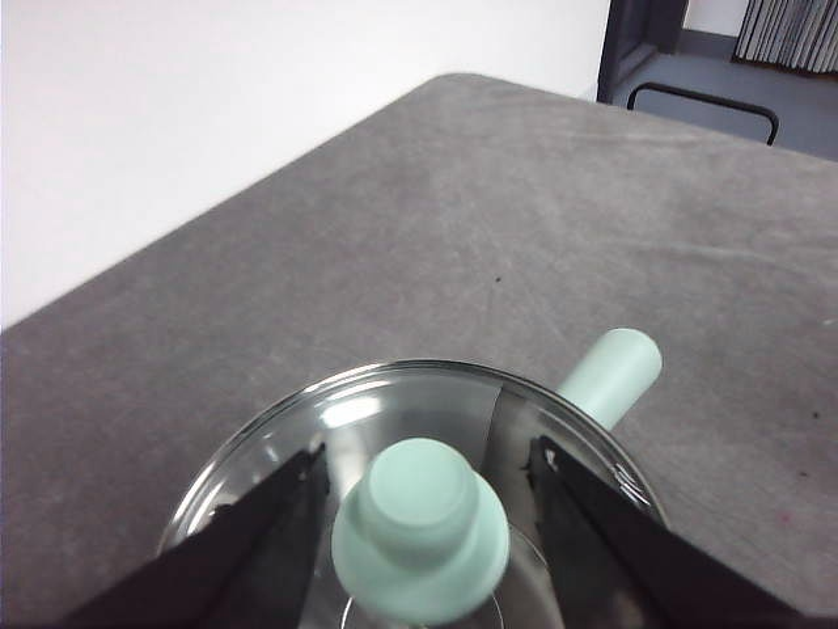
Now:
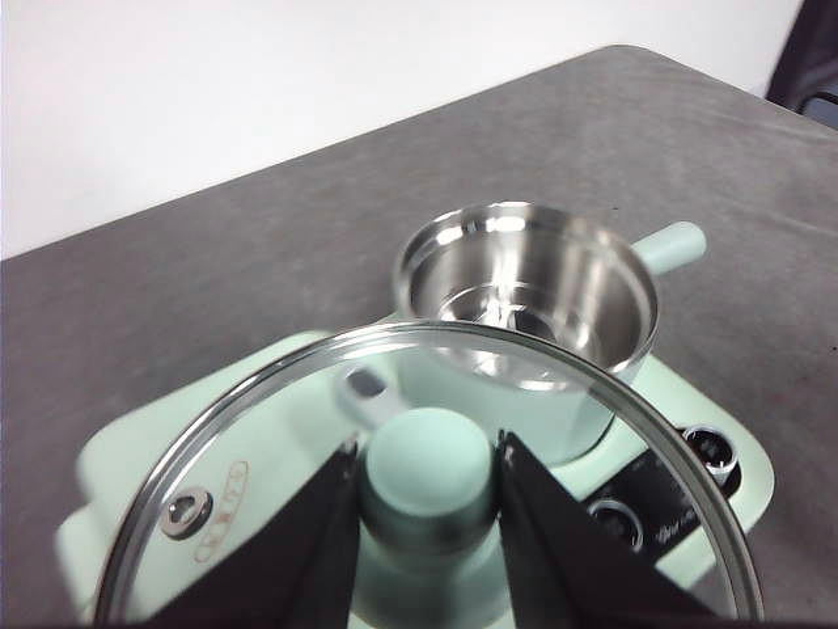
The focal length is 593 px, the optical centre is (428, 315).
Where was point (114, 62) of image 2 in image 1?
out of view
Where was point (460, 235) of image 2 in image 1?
hidden
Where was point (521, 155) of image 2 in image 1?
[365, 232]
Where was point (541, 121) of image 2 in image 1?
[379, 182]
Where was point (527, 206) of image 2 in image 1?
[382, 377]
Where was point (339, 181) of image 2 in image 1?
[117, 328]
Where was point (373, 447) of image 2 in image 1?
moved
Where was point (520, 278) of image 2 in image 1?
hidden
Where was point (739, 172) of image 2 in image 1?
[621, 200]
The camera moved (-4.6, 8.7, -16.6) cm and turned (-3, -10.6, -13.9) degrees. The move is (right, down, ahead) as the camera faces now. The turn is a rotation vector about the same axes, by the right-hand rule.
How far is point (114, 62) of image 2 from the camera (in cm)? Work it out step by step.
Same point in image 1: out of view, so can't triangulate
Depth ≈ 52.2 cm
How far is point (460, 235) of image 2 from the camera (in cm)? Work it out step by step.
Same point in image 1: hidden, so can't triangulate
Depth ≈ 39.5 cm
